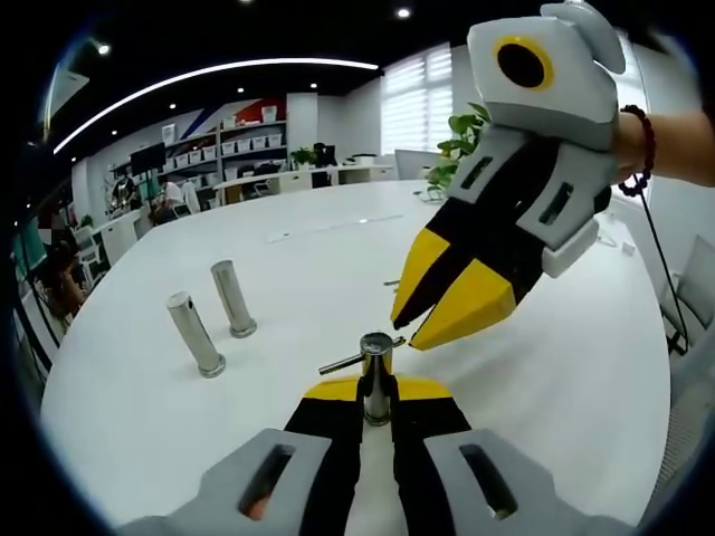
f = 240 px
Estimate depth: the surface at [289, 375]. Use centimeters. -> 14.7 cm
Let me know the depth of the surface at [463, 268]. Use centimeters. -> 10.1 cm
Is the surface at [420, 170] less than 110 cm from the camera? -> nope
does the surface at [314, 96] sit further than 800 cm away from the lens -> nope
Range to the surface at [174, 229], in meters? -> 0.547 m
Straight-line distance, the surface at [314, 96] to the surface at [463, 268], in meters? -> 6.127 m
